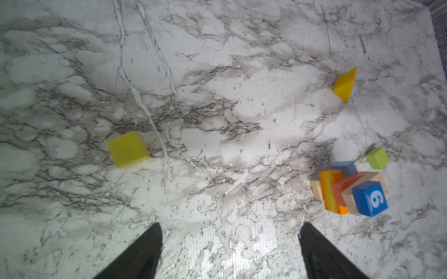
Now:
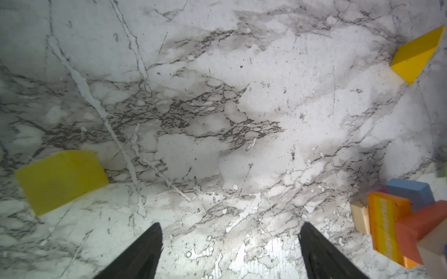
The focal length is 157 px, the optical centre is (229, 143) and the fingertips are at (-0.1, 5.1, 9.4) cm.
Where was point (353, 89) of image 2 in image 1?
[308, 104]
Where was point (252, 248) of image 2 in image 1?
[242, 207]
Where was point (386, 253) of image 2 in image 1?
[331, 209]
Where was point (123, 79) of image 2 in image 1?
[161, 93]
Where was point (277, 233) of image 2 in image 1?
[260, 198]
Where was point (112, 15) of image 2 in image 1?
[156, 56]
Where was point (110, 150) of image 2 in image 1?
[151, 136]
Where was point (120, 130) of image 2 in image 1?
[158, 124]
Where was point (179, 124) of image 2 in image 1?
[195, 122]
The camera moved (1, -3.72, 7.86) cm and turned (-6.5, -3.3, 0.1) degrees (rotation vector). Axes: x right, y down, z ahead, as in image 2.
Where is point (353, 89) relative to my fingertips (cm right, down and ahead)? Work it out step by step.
In image 1: (308, 104)
Lens distortion: small
Corrected for the turn = (308, 104) rotated by (6.5, 3.3, -0.1) degrees = (323, 83)
Shift in x = 323 - 353 = -30 px
Pixels from centre = 323 - 229 = 94 px
Depth = (focal length × move right - pixels from centre × move ahead) / shift = (157 × 1 - 94 × 7.86) / (-30) = (157 - 738.84) / (-30) = -581.84 / (-30) = 19.4 cm
Right of the camera ≈ 15.4 cm
Down from the camera ≈ -6.2 cm
From the fingertips = (right, down, depth) - fingertips = (15.4, -6.2, 19.4) - (-0.1, 5.1, 9.4) = (15.5, -11.3, 10.0) cm
Between the fingers? no
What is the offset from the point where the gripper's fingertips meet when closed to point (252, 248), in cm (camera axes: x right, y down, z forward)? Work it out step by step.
In image 1: (242, 207)
Lens distortion: small
Corrected for the turn = (242, 207) rotated by (6.5, 3.3, -0.1) degrees = (251, 187)
Shift in y = 187 - 248 = -61 px
Pixels from centre = 187 - 143 = 44 px
Depth = (focal length × move down - pixels from centre × move ahead) / shift = (157 × (-3.72) - 44 × 7.86) / (-61) = (-584.04 - 345.84) / (-61) = -929.88 / (-61) = 15.2 cm
Right of the camera ≈ 2.2 cm
Down from the camera ≈ 9.6 cm
From the fingertips = (right, down, depth) - fingertips = (2.2, 9.6, 15.2) - (-0.1, 5.1, 9.4) = (2.3, 4.5, 5.8) cm
Between the fingers? no
